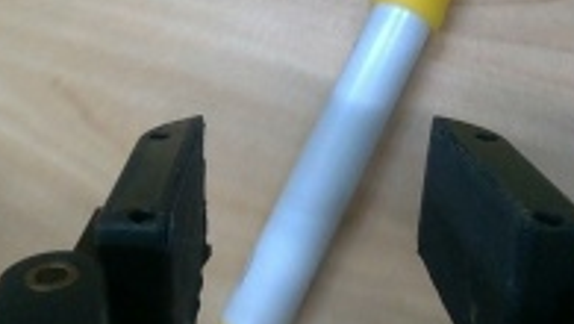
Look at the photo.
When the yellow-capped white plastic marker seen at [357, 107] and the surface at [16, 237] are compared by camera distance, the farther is the surface at [16, 237].
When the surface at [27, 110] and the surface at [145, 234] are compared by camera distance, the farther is the surface at [27, 110].
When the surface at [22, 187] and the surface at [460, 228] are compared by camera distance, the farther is the surface at [22, 187].
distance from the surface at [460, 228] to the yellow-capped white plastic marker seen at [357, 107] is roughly 2.2in
